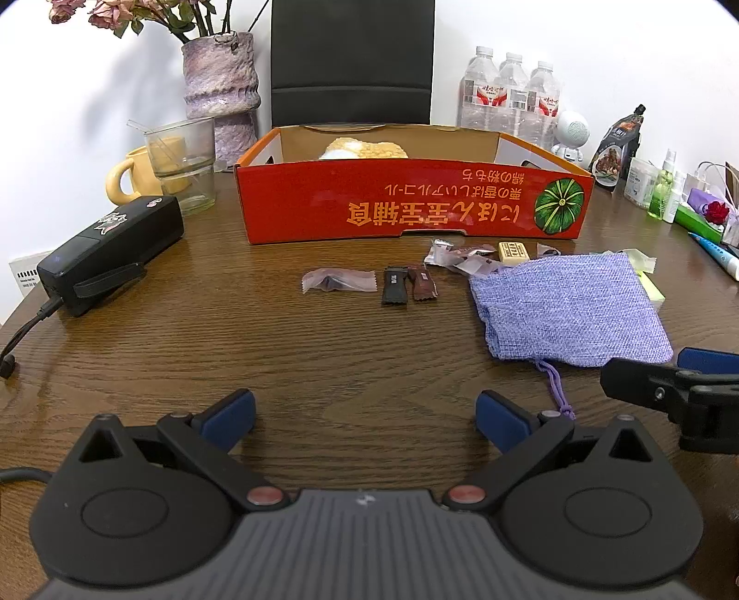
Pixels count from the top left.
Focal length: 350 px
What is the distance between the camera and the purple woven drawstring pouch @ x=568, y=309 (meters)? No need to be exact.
approximately 0.20 meters
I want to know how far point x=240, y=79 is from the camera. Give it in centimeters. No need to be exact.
approximately 44 centimeters
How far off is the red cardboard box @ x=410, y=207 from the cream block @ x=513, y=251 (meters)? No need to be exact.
approximately 0.09 meters
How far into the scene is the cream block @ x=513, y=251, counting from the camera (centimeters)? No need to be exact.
approximately 26 centimeters
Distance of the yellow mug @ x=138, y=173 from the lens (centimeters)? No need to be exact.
approximately 38 centimeters
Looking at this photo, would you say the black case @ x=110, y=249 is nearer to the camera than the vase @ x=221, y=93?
yes
